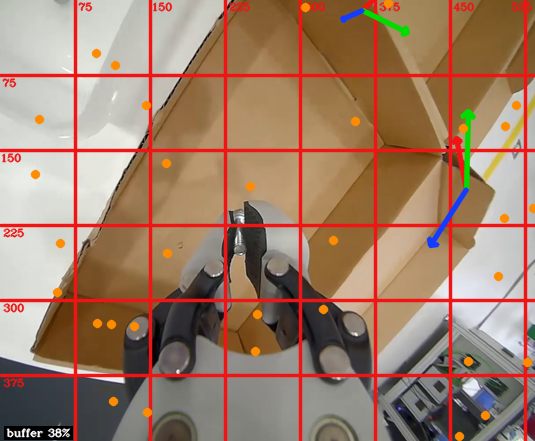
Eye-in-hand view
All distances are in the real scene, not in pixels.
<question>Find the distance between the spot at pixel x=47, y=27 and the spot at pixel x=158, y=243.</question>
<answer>18.1 cm</answer>
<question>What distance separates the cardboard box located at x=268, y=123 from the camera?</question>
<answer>19.4 cm</answer>
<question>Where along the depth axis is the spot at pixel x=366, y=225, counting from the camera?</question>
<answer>22.4 cm</answer>
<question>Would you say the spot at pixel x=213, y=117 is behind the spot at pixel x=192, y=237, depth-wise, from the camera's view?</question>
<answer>no</answer>
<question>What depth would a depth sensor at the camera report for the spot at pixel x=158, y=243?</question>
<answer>20.2 cm</answer>
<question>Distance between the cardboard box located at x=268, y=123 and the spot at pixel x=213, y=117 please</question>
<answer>5.0 cm</answer>
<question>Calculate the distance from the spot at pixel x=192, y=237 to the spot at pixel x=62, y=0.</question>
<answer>20.1 cm</answer>
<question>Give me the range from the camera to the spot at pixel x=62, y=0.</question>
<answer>11.6 cm</answer>
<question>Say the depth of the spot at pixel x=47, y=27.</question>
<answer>11.9 cm</answer>
